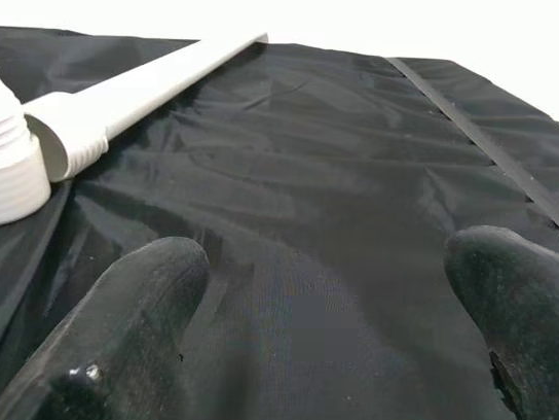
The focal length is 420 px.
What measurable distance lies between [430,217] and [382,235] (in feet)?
0.131

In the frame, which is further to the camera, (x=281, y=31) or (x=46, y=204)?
(x=281, y=31)

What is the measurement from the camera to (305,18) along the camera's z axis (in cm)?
56.5

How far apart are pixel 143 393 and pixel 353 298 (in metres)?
0.147

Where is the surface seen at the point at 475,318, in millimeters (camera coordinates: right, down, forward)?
(43, 24, 90)

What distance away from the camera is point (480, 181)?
0.973 feet

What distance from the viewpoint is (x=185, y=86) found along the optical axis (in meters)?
0.397

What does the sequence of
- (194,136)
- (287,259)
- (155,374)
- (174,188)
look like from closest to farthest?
(155,374) < (287,259) < (174,188) < (194,136)

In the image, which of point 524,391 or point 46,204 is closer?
point 524,391

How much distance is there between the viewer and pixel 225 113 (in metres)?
0.372

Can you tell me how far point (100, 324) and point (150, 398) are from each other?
0.054 feet

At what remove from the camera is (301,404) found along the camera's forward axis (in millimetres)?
159

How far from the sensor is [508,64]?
0.604 metres

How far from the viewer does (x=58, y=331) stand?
0.210 ft

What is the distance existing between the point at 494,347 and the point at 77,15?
0.640 metres

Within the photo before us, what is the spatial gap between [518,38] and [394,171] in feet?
1.458

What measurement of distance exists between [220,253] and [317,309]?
61 mm

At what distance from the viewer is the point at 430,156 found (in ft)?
1.057

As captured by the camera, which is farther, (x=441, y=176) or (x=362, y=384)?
(x=441, y=176)

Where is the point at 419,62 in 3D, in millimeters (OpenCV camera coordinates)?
(196, -205, 565)

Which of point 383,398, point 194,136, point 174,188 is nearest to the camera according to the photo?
point 383,398

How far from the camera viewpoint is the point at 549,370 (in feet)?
0.212

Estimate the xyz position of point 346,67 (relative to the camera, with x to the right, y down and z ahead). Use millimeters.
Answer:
(85, -178, 510)
